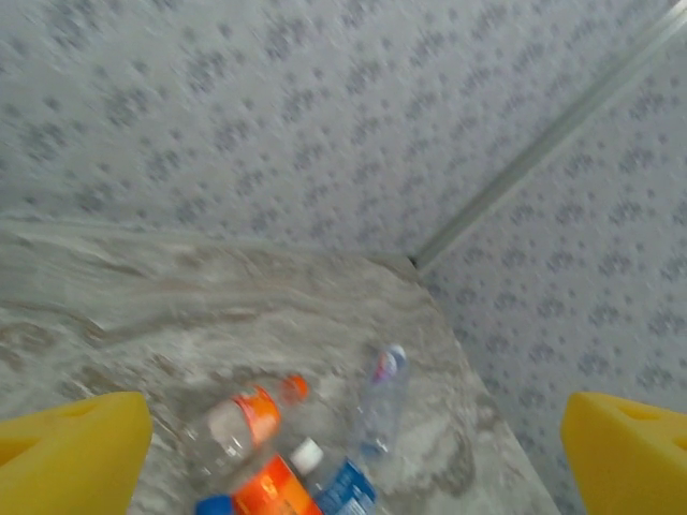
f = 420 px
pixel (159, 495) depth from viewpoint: 36.6 cm
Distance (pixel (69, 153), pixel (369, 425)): 46.9 cm
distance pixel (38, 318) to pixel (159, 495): 20.3 cm
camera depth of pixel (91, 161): 45.0 cm
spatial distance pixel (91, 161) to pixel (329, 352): 37.5 cm
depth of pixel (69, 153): 43.3 cm
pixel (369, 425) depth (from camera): 54.6 cm
